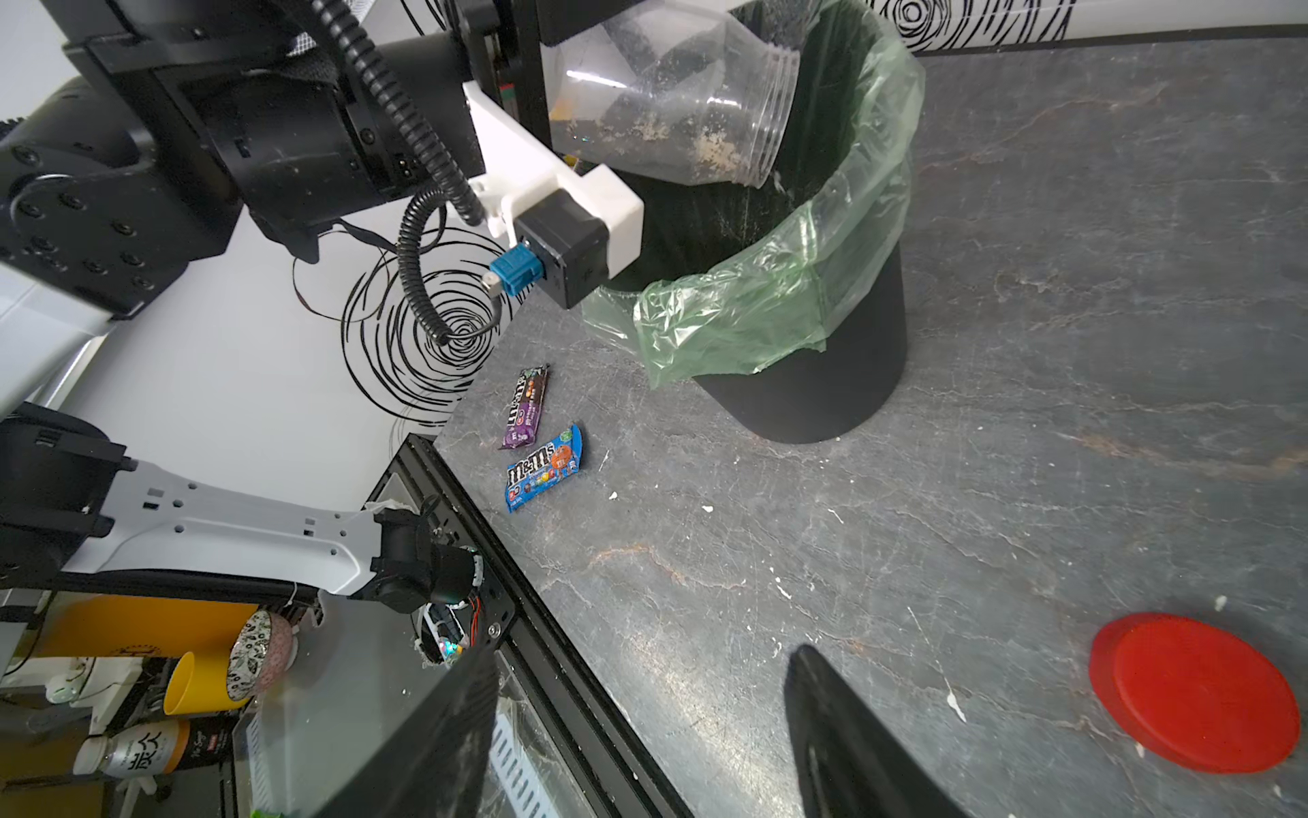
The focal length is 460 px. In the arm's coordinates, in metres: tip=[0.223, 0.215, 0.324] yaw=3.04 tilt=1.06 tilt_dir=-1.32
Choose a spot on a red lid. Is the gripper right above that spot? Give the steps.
Red lid: at (1178, 657)
Where the gripper would land: (872, 673)
Error right in the picture: about 0.154 m
Error up in the picture: about 0.008 m
Picture right, in the arm's axes = (cos(yaw), sin(yaw)) = (cos(3.04), sin(3.04)) = (-0.995, 0.101)
Picture up, in the arm's axes = (-sin(yaw), cos(yaw)) = (-0.101, -0.995)
Move = error right * picture right + error up * picture up = 0.154 * (-0.995, 0.101) + 0.008 * (-0.101, -0.995) = (-0.154, 0.008) m
Target = tip + move = (0.223, 0.215) + (-0.154, 0.008) = (0.069, 0.223) m
Length of the move = sqrt((-0.154)^2 + 0.008^2) = 0.154 m
Lined up (within 0.02 m)? 0.154 >= 0.02, so no
